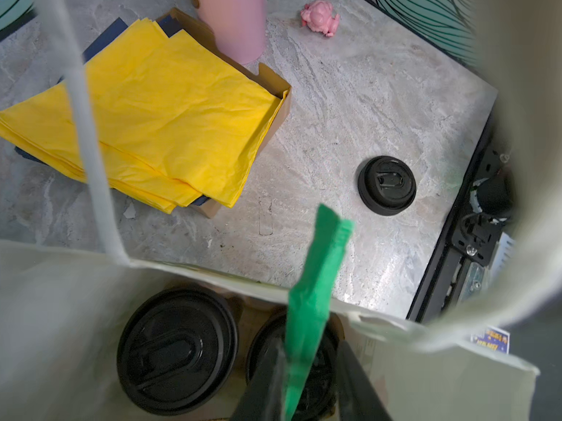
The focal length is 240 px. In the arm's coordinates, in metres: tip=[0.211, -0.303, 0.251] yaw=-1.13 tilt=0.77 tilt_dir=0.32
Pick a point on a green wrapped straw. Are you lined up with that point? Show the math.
Green wrapped straw: pixel (319, 273)
Where the gripper would land if it went straight down: (306, 351)
Gap right in the picture ~ -0.001 m
Gap up in the picture ~ 0.025 m
Picture right, in the arm's axes = (cos(yaw), sin(yaw)) = (cos(-1.13), sin(-1.13)) = (0.427, -0.904)
Picture up, in the arm's axes = (-sin(yaw), cos(yaw)) = (0.904, 0.427)
Move = gap right * picture right + gap up * picture up = -0.001 * (0.427, -0.904) + 0.025 * (0.904, 0.427) = (0.022, 0.012) m
Target = tip + move = (0.211, -0.303) + (0.022, 0.012) = (0.233, -0.291) m
Length of the move = sqrt(0.022**2 + 0.012**2) = 0.025 m
Lined up (within 0.02 m)? 0.025 >= 0.02, so no
